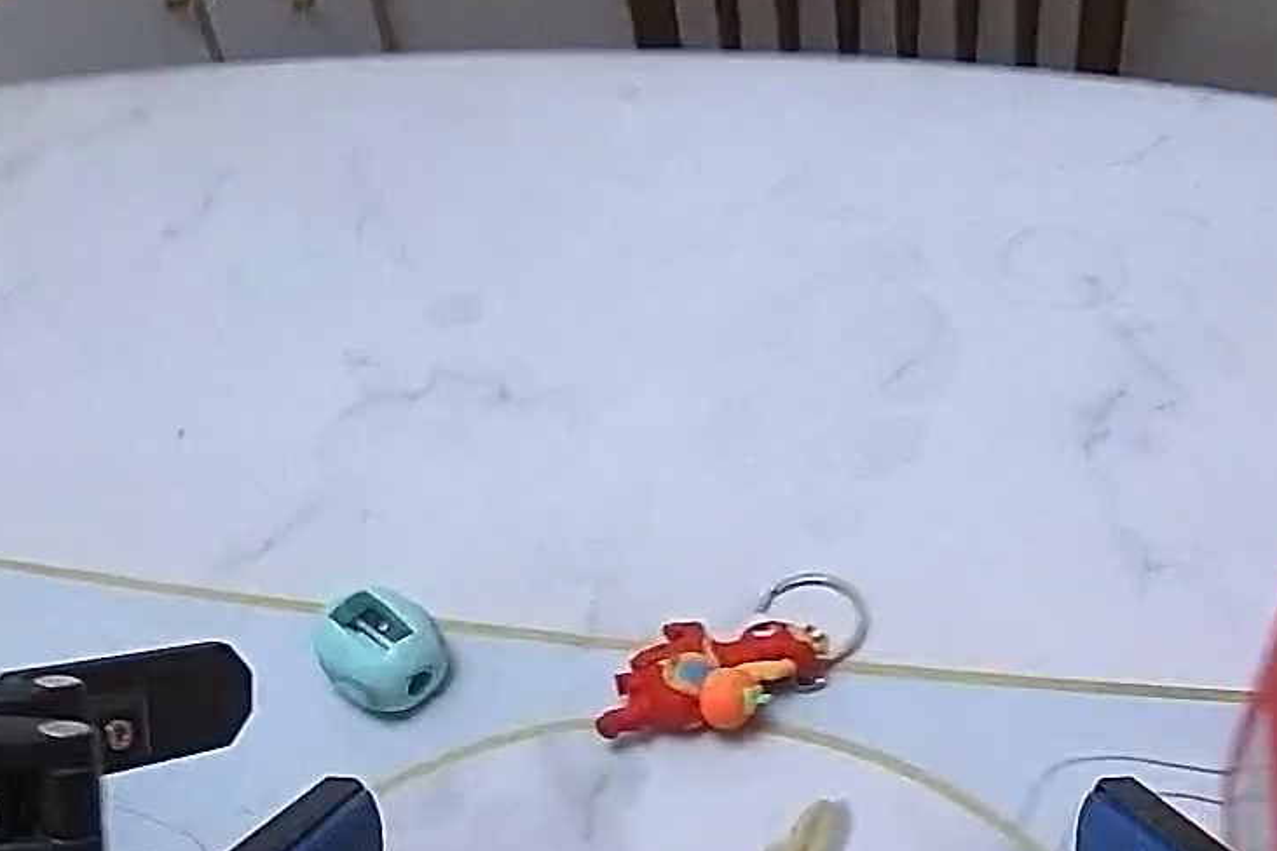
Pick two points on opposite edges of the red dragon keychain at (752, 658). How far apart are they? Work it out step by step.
Physical size ≈ 7.7 cm
Opposite edges: (598, 716), (868, 615)
Size in the image = √((868 − 598)² + (716 − 615)²) = 288 px
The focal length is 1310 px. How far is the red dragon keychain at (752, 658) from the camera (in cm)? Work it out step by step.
Distance = focal length × physical size ÷ size in the image = 1310 × 7.7 ÷ 288 = 35.0 cm
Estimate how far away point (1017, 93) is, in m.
0.513
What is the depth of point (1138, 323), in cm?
41.4
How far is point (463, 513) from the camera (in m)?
0.384
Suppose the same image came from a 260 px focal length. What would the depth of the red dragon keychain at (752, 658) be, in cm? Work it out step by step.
Distance = focal length × physical size ÷ size in the image = 260 × 7.7 ÷ 288 = 7.0 cm
